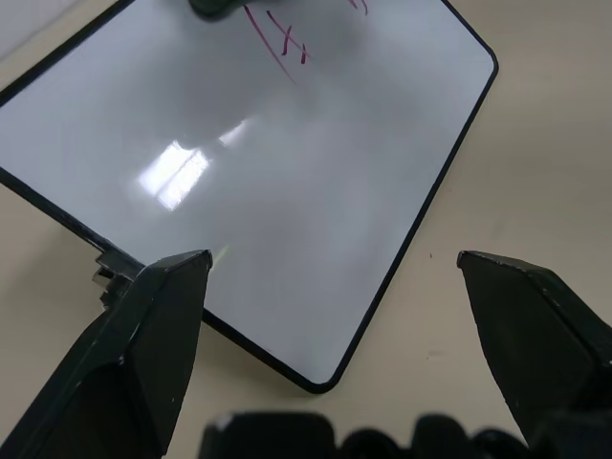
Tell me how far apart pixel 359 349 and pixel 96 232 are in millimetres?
137

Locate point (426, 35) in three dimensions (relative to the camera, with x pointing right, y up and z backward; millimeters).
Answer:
(84, 138, -261)

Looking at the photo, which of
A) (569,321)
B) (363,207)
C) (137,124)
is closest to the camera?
(569,321)

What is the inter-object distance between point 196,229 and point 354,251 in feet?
0.28

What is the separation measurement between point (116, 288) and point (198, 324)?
7.9cm

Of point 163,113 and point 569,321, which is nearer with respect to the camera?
point 569,321

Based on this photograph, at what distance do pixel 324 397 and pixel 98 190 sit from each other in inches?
5.63

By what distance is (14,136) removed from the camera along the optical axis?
0.479ft

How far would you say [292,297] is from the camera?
188 millimetres

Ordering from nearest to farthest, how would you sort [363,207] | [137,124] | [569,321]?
[569,321] < [137,124] < [363,207]

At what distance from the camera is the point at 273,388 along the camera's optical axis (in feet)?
0.64

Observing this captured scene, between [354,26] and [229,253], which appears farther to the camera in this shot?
[354,26]

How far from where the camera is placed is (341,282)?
200mm

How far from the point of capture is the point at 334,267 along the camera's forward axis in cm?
20.0

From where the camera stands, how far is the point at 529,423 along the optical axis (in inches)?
2.88

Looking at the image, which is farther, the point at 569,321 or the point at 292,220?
the point at 292,220

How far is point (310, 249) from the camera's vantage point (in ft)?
0.64

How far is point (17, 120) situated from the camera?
0.15 metres

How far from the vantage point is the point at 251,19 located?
20.1 centimetres

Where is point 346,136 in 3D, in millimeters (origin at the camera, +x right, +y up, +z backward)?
(24, 55, -217)

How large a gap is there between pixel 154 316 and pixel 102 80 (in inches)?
5.56

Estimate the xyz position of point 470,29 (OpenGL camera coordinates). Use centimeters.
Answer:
(12.7, 15.6, -28.6)

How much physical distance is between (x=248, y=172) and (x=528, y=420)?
0.15 m
